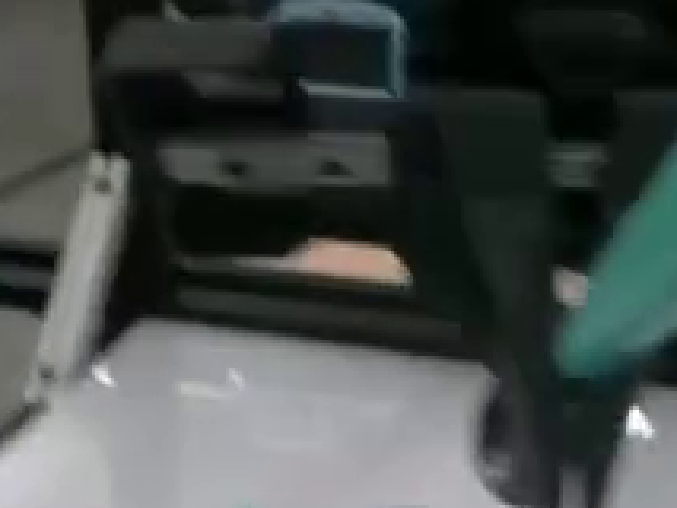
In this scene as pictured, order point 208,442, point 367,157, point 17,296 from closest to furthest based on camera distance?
point 367,157 < point 208,442 < point 17,296

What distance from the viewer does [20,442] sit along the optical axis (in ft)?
1.75

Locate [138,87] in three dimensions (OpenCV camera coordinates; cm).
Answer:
(-3.6, -3.1, 20.7)

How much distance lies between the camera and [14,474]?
1.653ft

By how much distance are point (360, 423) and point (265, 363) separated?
0.09 metres

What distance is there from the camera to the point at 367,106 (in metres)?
0.22

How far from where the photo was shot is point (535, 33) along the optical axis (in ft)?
0.65

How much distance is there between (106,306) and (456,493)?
0.25 meters

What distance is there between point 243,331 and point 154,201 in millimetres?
437

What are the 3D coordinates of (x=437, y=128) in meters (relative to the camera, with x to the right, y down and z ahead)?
(0.018, -0.022, 0.190)

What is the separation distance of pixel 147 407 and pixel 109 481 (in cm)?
7.3

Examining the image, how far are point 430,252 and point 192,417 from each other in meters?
0.38

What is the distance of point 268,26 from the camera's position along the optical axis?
0.21m

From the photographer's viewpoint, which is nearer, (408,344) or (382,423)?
(382,423)

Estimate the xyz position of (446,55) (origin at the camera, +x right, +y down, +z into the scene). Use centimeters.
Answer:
(2.2, -3.8, 20.5)

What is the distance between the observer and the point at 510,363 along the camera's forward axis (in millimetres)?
173

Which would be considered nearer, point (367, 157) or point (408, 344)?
point (367, 157)

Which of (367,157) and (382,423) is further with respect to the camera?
(382,423)

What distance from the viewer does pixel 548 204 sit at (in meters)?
0.18

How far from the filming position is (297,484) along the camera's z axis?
501mm

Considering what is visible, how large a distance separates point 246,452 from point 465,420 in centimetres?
12.1

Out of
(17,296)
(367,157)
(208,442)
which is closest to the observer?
(367,157)

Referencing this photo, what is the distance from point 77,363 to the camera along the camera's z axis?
1.961 ft
